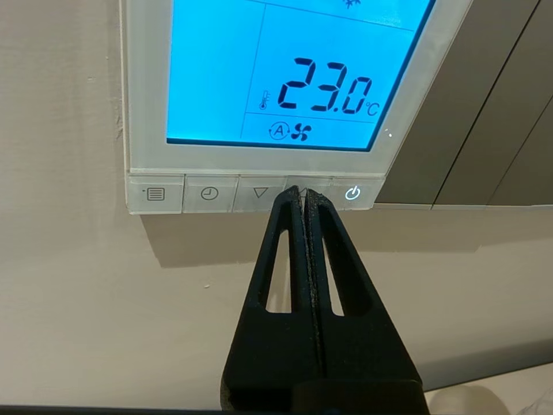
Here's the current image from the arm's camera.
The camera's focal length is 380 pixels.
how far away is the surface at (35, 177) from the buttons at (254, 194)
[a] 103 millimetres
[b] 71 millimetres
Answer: b
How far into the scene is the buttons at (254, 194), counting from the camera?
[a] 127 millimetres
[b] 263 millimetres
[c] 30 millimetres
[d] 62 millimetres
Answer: a
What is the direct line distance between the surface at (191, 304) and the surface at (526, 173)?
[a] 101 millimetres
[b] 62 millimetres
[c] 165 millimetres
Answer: c
